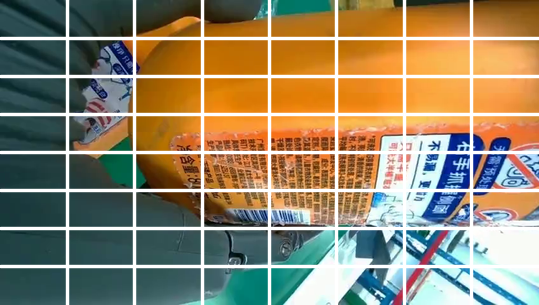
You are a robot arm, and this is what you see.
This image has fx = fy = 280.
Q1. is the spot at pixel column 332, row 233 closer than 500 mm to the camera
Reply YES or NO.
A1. NO

